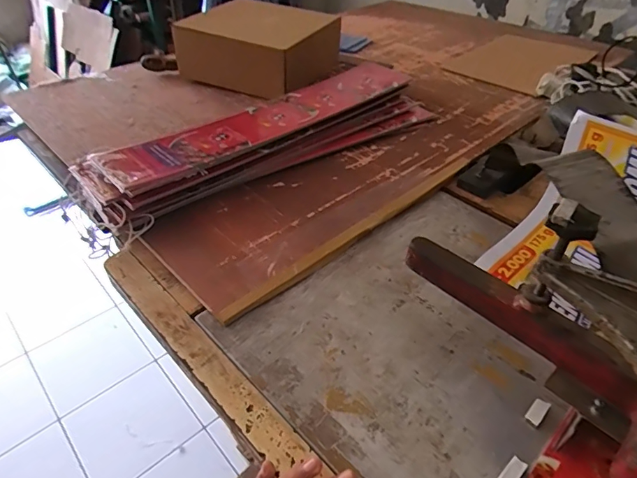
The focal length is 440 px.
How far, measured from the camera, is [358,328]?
472mm

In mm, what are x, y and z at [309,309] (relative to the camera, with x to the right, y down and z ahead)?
(-10, 78, 490)

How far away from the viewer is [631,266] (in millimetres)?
359

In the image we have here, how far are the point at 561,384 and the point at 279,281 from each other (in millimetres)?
297

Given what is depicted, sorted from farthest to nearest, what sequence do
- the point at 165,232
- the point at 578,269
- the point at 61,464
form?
the point at 61,464 > the point at 165,232 > the point at 578,269

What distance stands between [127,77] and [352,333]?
853 millimetres

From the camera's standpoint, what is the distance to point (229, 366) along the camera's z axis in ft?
1.446

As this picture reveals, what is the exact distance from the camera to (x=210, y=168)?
603 millimetres

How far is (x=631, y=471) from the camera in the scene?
0.977 feet

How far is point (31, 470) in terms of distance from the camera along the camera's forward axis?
1245 millimetres

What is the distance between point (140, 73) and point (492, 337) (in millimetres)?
929

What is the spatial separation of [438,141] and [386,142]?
8.9cm

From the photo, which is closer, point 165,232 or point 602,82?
point 165,232

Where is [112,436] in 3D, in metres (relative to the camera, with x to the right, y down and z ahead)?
(-0.606, 0.581, 1.320)

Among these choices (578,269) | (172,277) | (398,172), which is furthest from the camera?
(398,172)

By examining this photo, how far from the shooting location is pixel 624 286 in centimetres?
31.5

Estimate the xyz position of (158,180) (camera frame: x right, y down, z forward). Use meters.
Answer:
(-0.202, -0.074, 0.563)

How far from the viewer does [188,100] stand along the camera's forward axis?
91.5cm

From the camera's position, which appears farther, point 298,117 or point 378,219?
point 298,117

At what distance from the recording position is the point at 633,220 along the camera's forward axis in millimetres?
388

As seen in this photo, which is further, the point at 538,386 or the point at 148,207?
the point at 148,207

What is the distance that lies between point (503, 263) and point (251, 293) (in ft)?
1.017

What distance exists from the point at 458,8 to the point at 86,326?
1897 mm
